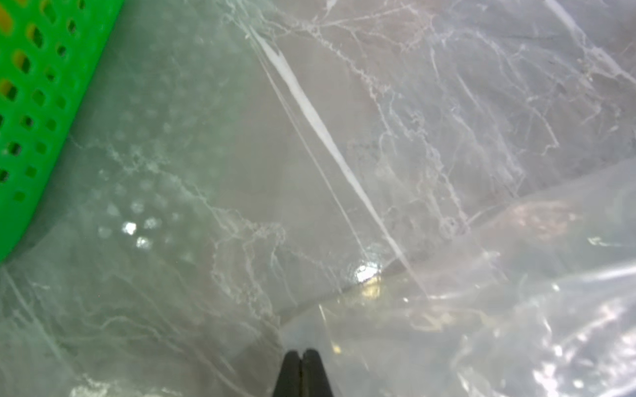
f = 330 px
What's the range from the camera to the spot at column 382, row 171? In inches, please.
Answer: 5.2 in
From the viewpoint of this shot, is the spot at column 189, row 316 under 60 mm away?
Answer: No
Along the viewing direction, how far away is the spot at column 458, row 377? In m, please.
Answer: 0.121 m
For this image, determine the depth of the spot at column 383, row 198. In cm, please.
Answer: 12.9 cm
